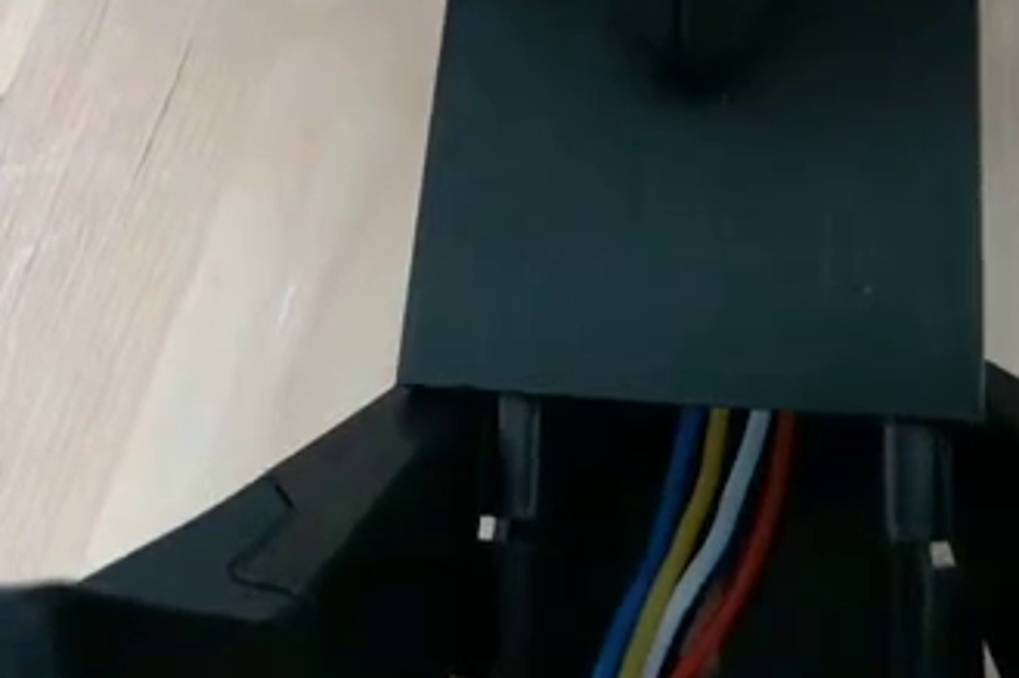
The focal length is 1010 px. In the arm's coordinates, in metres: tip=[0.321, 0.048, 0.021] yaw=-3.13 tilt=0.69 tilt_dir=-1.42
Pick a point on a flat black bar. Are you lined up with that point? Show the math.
Flat black bar: pixel (698, 224)
Spot straight below the gripper: (723, 407)
Offset right in the image: about 0.000 m
Offset up in the image: about 0.012 m
Image right, in the arm's axes = (cos(yaw), sin(yaw)) = (cos(-3.13), sin(-3.13)) = (-1.000, -0.012)
Image up, in the arm's axes = (-sin(yaw), cos(yaw)) = (0.012, -1.000)
Move = offset right * image right + offset up * image up = 0.000 * (-1.000, -0.012) + 0.012 * (0.012, -1.000) = (0.000, -0.012) m
New position = tip + move = (0.321, 0.048) + (0.000, -0.012) = (0.321, 0.036) m
Length of the move = sqrt(0.000^2 + (-0.012)^2) = 0.012 m
Lined up (within 0.02 m)? 0.012 < 0.02, so yes
